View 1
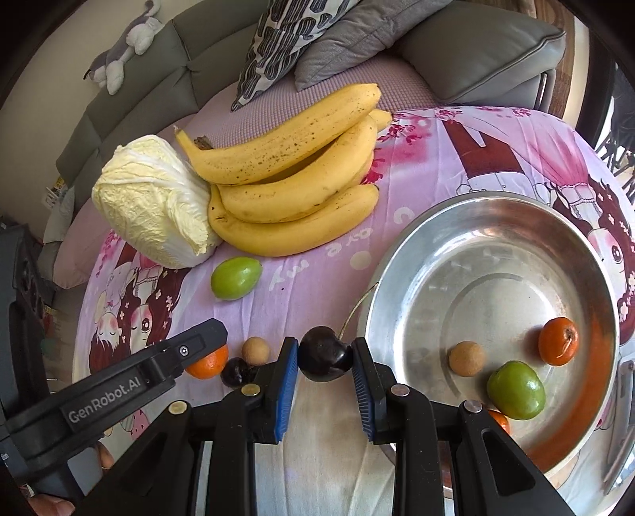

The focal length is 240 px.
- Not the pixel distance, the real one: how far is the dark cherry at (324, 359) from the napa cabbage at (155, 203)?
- 18.3 centimetres
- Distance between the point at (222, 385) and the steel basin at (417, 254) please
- 21.2 centimetres
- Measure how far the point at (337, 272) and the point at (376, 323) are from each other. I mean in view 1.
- 6.7 centimetres
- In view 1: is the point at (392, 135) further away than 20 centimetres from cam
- yep
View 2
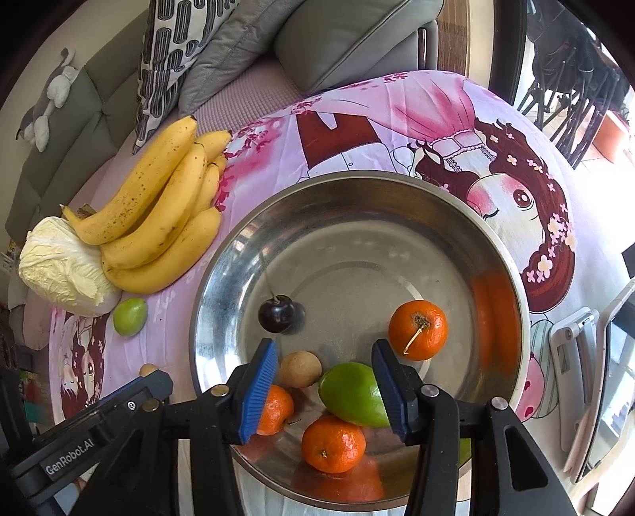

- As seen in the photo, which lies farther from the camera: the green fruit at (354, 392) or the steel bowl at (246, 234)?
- the steel bowl
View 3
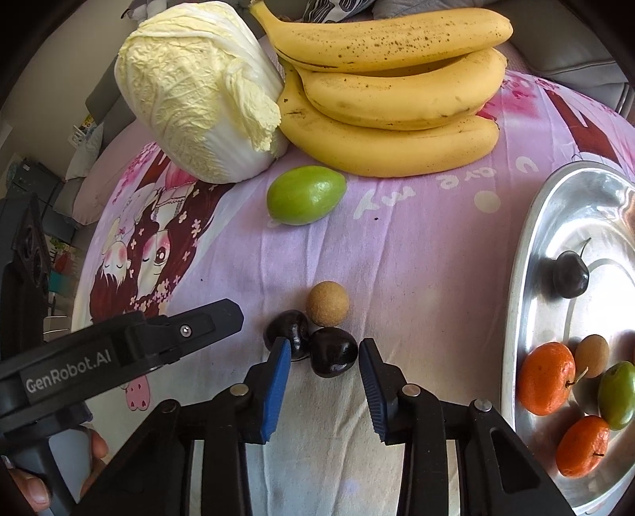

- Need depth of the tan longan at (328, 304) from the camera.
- 12.9 centimetres
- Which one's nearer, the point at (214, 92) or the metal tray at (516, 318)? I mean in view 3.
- the metal tray at (516, 318)
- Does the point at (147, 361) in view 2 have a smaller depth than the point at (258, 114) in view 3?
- nope
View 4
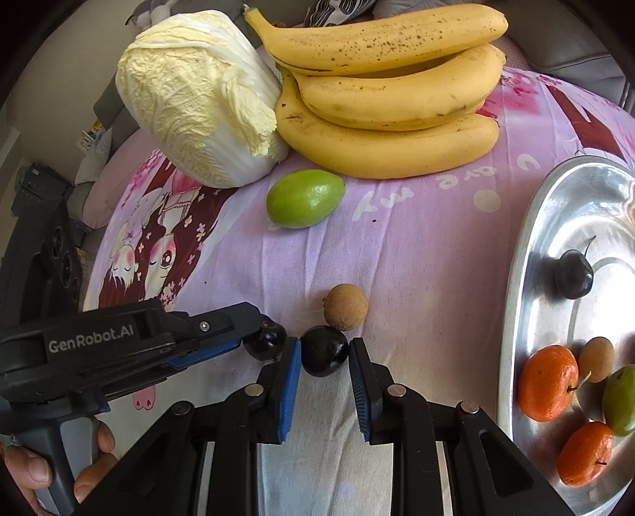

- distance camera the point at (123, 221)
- 33.4 centimetres
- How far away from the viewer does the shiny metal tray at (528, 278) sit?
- 8.5 centimetres
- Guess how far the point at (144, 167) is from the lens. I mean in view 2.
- 16.0 centimetres
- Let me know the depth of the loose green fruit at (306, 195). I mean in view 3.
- 14.4 centimetres
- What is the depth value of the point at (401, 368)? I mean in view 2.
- 8.7 centimetres
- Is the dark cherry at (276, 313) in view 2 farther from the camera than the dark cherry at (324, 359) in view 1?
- yep
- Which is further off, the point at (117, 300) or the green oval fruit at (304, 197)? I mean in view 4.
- the point at (117, 300)
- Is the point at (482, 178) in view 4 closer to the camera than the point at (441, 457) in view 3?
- nope
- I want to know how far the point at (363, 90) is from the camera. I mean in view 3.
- 11.1 centimetres
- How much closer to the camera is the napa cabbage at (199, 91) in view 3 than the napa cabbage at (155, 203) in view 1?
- 6.8 centimetres
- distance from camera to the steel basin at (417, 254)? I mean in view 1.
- 17.6 centimetres
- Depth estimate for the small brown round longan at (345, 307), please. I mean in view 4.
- 12.6 centimetres
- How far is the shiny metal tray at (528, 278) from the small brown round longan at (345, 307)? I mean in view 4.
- 9.6 centimetres
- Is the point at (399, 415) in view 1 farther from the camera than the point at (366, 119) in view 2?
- nope
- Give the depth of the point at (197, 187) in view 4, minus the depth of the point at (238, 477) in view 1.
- 21.4 centimetres
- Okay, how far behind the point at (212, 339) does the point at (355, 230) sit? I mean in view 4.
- 4.8 centimetres
